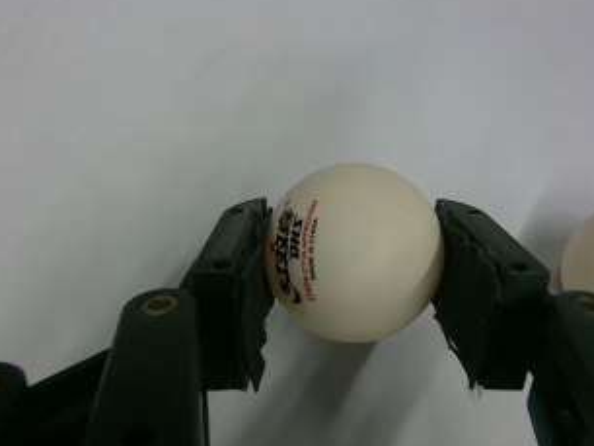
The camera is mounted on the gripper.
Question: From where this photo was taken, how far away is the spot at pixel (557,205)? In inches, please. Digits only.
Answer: 5.3

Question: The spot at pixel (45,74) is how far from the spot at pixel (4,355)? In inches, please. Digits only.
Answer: 3.9

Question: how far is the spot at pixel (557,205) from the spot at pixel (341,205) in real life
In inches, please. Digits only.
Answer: 4.0

